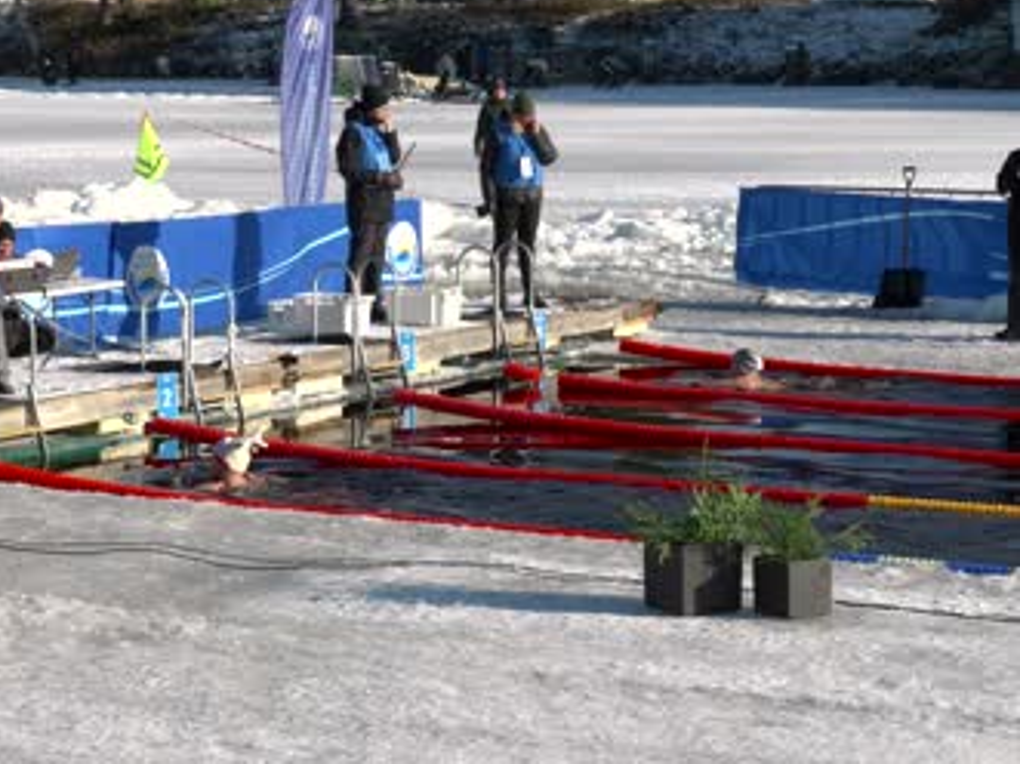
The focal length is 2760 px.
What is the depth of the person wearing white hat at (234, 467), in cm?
1414.8
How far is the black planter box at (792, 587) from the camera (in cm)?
962.5
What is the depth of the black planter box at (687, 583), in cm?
971.9
